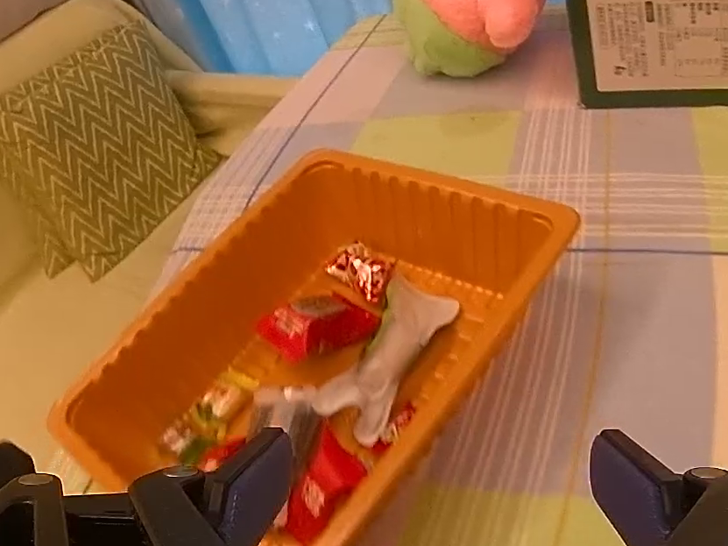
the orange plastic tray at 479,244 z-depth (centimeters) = 40.9
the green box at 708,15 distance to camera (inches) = 18.0
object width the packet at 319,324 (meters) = 0.036
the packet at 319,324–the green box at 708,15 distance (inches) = 14.8
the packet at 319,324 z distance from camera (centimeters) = 38.9
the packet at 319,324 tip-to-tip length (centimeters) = 6.7
